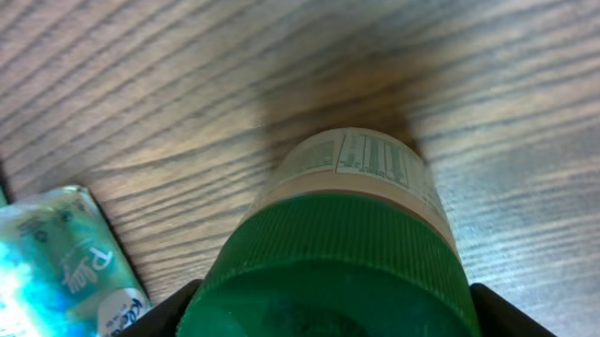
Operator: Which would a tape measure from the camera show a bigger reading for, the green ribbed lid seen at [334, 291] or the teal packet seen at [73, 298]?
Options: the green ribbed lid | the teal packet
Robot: the teal packet
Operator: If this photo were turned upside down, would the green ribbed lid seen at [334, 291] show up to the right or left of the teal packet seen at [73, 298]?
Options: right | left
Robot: left
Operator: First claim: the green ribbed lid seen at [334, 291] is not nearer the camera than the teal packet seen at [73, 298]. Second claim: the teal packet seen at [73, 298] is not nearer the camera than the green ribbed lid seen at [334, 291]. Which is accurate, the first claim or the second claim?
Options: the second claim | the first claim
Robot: the second claim
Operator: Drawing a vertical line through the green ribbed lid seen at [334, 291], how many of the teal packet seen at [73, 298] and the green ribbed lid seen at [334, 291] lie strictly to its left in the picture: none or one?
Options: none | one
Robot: one
